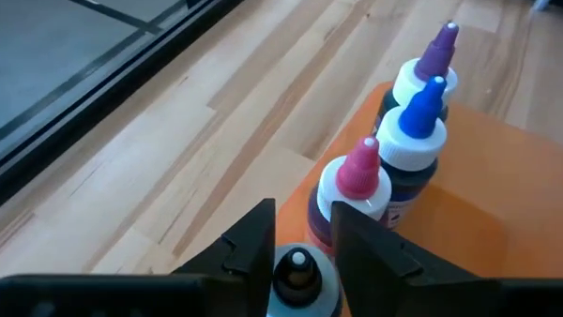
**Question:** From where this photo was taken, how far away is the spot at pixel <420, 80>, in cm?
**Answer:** Looks like 14.6 centimetres.

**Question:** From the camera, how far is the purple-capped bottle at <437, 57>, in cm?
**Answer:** It's 13.7 centimetres away.

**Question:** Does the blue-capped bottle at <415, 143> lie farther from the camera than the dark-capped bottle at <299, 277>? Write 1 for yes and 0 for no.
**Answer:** 1

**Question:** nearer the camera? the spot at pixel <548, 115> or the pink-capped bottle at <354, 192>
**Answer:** The pink-capped bottle at <354, 192> is the nearer one.

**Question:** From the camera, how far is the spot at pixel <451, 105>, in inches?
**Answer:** Maybe 10.6 inches.

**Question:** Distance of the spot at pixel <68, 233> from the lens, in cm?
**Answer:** Close to 21.0 centimetres.

